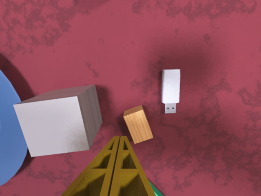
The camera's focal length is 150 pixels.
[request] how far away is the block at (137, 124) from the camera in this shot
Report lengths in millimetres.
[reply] 152 millimetres.
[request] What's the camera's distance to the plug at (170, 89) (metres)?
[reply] 0.151 metres.
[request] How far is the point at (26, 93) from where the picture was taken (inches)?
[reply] 6.4 inches.
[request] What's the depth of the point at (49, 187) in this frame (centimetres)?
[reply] 19.2 centimetres.
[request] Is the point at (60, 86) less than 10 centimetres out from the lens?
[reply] No.
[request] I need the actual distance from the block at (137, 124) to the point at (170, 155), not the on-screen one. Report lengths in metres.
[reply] 0.066 metres.
